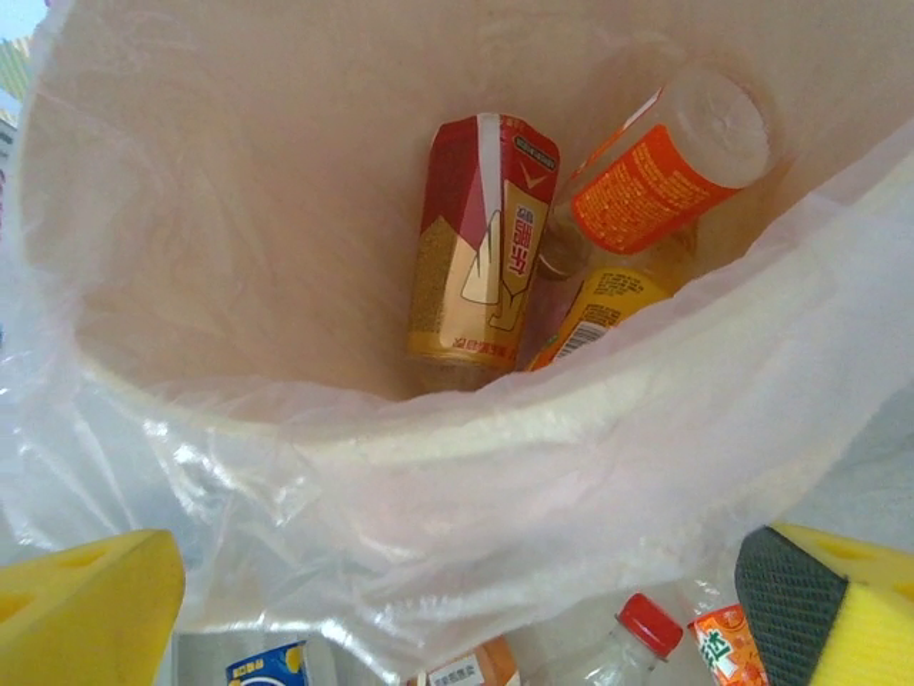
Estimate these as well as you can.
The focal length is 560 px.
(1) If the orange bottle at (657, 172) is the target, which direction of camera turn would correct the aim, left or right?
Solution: Right
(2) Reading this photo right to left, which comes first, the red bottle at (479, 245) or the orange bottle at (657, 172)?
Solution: The orange bottle
